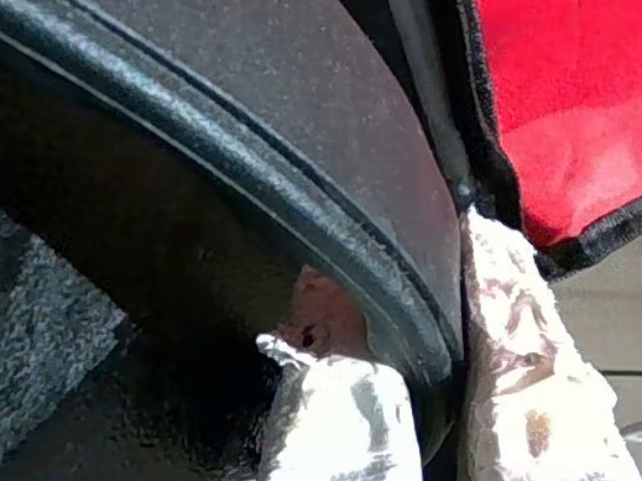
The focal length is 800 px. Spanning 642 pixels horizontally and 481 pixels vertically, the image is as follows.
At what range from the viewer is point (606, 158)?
227mm

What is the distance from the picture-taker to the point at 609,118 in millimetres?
224

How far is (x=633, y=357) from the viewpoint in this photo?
55.2 centimetres

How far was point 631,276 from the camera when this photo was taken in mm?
465

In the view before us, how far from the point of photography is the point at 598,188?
228mm
